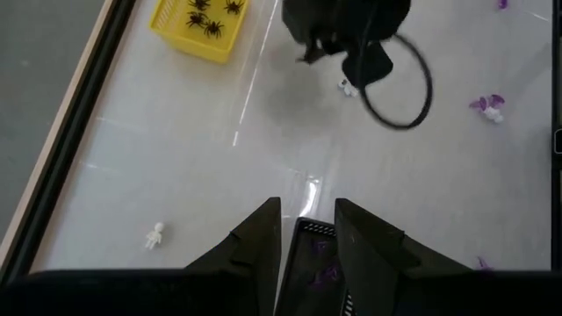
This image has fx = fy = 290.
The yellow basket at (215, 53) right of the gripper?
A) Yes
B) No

B)

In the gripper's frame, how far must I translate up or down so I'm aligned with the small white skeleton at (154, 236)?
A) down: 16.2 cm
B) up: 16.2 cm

A)

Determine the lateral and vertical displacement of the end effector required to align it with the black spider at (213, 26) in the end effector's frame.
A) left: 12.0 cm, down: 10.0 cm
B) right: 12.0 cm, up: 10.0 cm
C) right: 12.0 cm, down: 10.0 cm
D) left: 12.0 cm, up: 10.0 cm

D)

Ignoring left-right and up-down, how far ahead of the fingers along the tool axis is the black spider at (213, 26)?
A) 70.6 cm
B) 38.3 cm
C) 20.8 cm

B)

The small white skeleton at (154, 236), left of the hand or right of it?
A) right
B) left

B)

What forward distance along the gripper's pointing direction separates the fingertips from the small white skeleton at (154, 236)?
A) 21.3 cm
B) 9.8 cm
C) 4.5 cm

A)

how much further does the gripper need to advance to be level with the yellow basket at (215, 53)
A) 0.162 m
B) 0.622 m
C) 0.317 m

C)

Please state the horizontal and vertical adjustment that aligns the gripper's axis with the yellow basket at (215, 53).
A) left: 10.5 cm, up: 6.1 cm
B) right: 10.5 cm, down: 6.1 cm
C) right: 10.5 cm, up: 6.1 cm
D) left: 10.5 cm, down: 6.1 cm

A)

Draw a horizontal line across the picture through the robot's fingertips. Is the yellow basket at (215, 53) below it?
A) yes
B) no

B)

